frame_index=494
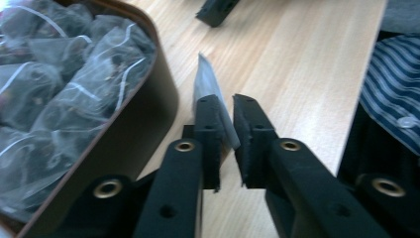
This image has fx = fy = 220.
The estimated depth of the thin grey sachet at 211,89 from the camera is 148 millimeters.
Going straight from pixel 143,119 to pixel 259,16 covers 156 millimeters.
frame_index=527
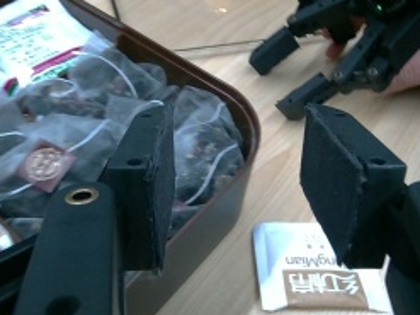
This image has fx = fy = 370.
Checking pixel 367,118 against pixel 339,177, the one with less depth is pixel 339,177.
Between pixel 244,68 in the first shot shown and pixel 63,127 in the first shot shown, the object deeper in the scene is pixel 244,68 in the first shot shown.
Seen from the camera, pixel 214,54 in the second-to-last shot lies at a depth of 191 millimeters.
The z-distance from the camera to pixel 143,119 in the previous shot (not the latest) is 123 millimeters.
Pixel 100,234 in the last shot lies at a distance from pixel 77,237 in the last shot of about 4 millimeters.
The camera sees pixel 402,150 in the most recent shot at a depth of 267 millimeters.
